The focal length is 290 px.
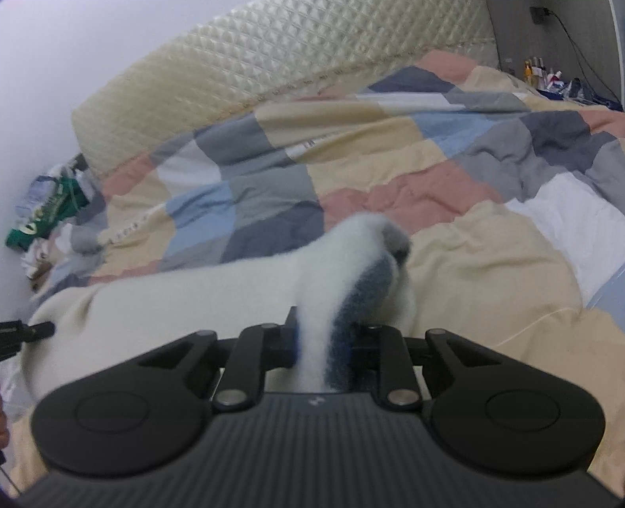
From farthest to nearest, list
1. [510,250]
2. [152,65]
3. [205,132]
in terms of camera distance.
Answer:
[152,65] → [205,132] → [510,250]

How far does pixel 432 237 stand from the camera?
0.31m

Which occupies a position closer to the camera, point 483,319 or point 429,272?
point 483,319

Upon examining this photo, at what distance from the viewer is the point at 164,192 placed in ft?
2.34

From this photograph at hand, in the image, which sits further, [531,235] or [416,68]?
[416,68]

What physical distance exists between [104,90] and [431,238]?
4.261 ft

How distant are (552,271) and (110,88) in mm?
1400

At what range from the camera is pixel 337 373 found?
95mm

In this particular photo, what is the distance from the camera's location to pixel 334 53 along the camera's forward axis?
84.8 cm

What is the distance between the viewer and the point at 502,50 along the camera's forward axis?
814 millimetres

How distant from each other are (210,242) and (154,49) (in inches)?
35.86

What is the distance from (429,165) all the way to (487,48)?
35.65 inches

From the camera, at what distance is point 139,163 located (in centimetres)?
73.2

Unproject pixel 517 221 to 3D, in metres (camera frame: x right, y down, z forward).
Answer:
(0.225, -0.034, 0.266)

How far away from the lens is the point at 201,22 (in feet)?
2.64

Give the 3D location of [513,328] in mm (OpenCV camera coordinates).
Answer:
(160, 61, 190)

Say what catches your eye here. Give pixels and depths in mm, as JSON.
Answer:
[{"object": "padded headboard", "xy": [250, 73], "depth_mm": 891}]

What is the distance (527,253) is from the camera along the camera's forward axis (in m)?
0.23
